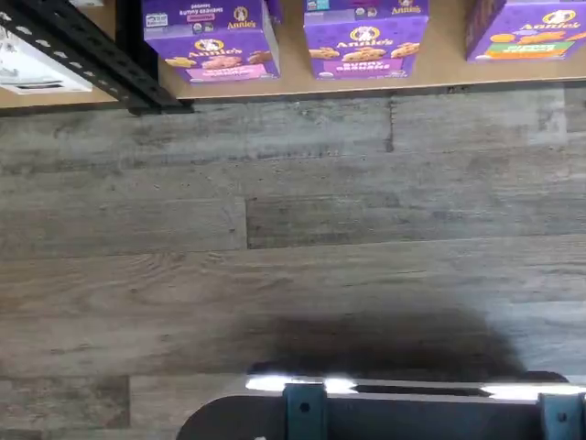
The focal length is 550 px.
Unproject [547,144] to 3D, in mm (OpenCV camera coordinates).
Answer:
(377, -131, 852)

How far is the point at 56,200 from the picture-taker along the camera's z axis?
916 millimetres

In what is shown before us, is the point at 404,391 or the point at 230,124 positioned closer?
the point at 404,391

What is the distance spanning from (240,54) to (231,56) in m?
0.012

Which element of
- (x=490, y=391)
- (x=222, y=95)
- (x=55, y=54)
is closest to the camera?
(x=490, y=391)

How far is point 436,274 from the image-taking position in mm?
852

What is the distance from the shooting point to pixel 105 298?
2.957 feet

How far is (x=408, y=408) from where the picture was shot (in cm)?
53.0

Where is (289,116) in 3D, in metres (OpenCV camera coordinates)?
(-0.018, -0.182, 0.889)

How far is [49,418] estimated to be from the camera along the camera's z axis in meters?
0.901

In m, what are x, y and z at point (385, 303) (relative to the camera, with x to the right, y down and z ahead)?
(0.131, 0.115, 0.857)

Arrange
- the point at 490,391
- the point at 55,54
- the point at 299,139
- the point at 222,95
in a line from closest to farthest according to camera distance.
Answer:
the point at 490,391, the point at 55,54, the point at 222,95, the point at 299,139

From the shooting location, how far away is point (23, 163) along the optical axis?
0.924m

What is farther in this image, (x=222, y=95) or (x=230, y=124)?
(x=230, y=124)

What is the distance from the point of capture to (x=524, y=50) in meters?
0.743

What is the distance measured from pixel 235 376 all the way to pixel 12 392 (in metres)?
0.371

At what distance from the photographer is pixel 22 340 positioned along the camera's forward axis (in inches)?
35.79

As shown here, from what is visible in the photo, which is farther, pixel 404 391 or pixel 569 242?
pixel 569 242

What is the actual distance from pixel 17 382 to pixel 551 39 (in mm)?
943

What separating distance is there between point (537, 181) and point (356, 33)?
0.394 meters

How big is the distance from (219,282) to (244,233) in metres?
0.089

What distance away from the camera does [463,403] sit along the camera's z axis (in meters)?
0.525

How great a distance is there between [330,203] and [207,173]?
8.10 inches
